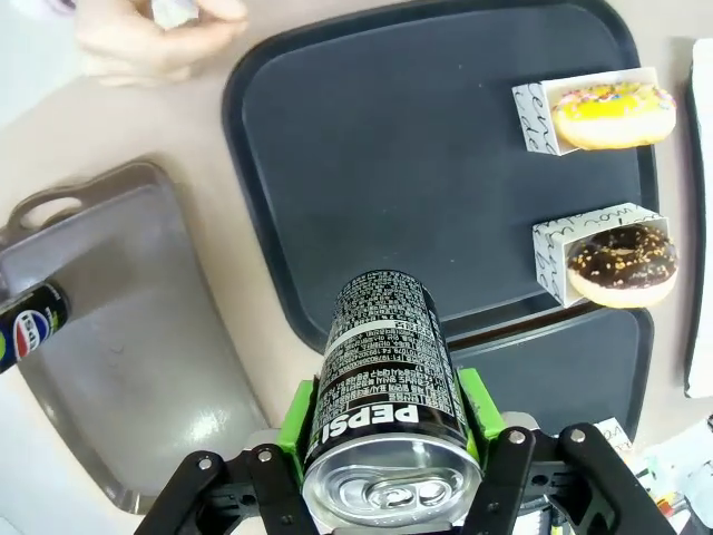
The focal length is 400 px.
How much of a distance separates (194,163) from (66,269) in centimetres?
17.2

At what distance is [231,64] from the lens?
25.4 centimetres

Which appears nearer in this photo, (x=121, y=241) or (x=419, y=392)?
(x=419, y=392)

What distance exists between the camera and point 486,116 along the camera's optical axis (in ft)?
0.891

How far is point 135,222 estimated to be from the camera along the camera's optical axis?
0.295 meters

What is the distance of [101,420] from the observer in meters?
0.380

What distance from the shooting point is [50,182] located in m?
0.277

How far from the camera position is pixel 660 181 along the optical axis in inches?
11.46

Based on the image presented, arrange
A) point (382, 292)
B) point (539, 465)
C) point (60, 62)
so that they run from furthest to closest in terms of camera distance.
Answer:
1. point (60, 62)
2. point (382, 292)
3. point (539, 465)

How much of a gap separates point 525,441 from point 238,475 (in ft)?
0.243

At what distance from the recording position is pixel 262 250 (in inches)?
11.87

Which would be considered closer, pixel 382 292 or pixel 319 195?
pixel 382 292

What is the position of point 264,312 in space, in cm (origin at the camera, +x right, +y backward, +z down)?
(-8.4, -33.2, 2.1)

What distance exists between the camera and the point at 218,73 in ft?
0.841

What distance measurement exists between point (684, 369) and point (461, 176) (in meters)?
0.380

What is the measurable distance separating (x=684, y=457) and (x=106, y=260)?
3.027 ft

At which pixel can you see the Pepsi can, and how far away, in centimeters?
(386, 390), 10.7 centimeters

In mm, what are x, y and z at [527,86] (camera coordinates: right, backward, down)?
(112, -237, -138)
